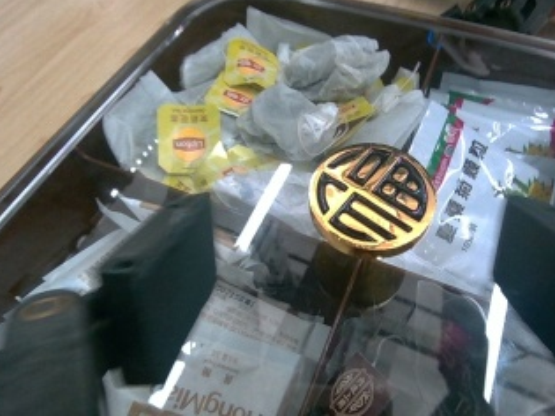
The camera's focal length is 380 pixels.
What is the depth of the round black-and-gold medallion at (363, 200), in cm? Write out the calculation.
Real size: about 3.1 cm
Edges: (310, 200), (434, 200)
Apparent size = 434 - 310 = 124 px
Distance = focal length * real size / apparent size = 380 * 3.1 / 124 = 9.5 cm
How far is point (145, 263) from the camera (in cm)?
7.0
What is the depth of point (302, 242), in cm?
13.6
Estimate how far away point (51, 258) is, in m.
0.159
